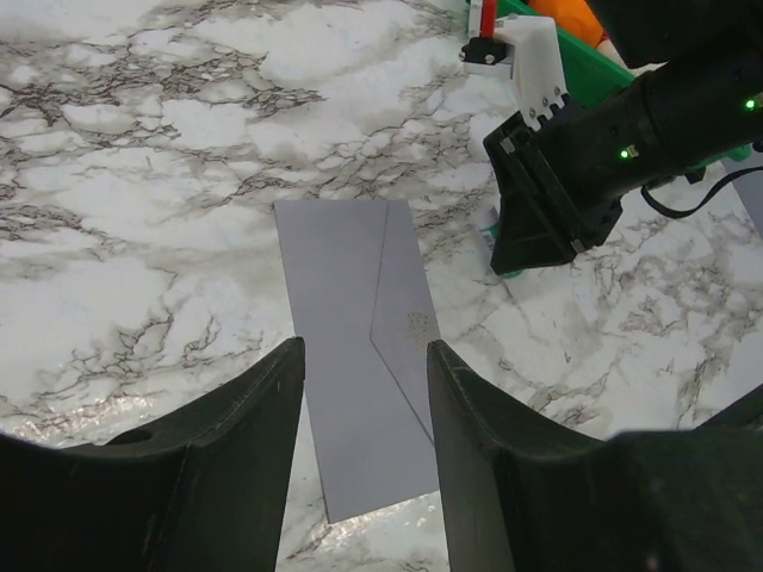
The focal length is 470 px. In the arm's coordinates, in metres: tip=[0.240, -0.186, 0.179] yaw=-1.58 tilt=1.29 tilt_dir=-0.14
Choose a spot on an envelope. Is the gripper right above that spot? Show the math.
Envelope: at (364, 318)
Where the gripper would land: (267, 413)
Error right in the image ≈ 0.062 m
Error up in the image ≈ 0.070 m
Image right, in the arm's axes = (cos(yaw), sin(yaw)) = (cos(-1.58), sin(-1.58)) = (-0.009, -1.000)
Image up, in the arm's axes = (-sin(yaw), cos(yaw)) = (1.000, -0.009)
Move = error right · image right + error up · image up = 0.062 · (-0.009, -1.000) + 0.070 · (1.000, -0.009) = (0.069, -0.063) m
Target = tip + move = (0.240, -0.186) + (0.069, -0.063) = (0.309, -0.249) m
Length of the move = √(0.069² + (-0.063)²) = 0.093 m
Lined up (within 0.02 m)? 0.093 ≥ 0.02, so no
